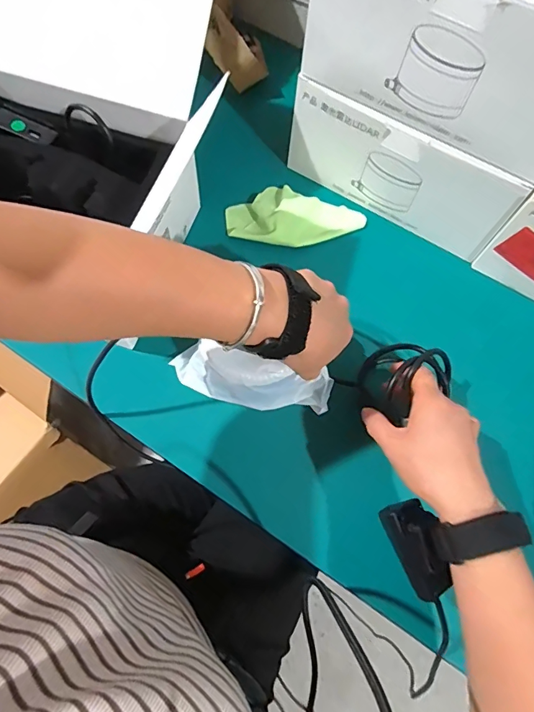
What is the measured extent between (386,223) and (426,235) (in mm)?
51

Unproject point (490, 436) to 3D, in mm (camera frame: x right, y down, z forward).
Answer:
(239, 86, 464)

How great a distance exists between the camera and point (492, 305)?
0.528 meters

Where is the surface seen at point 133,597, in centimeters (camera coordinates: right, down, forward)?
(-8.9, 16.2, 29.0)

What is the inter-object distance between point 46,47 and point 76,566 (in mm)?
533

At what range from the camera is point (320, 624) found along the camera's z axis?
1.035 metres

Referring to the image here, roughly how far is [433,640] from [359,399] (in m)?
0.219

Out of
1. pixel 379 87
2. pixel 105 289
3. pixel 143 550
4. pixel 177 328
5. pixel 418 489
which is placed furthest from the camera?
pixel 143 550

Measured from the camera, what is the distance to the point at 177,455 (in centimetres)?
43.6

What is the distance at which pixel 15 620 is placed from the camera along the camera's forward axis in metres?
0.215

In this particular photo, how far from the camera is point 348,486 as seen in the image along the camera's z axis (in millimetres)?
422

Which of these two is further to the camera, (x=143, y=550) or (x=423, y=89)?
(x=143, y=550)

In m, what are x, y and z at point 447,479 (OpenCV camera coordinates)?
(0.133, 0.091, 0.318)

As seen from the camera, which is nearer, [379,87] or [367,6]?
[367,6]

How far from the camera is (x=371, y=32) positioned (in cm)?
38.2

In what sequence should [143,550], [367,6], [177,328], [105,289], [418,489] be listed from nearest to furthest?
[105,289]
[177,328]
[418,489]
[367,6]
[143,550]

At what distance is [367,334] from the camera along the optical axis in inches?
19.03

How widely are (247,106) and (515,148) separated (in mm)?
361

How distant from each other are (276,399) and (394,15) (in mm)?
349

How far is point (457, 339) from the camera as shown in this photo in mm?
514

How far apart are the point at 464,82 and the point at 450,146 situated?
61 millimetres

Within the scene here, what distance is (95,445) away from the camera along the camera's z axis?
1.136 metres

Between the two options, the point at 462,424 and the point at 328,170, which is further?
the point at 328,170
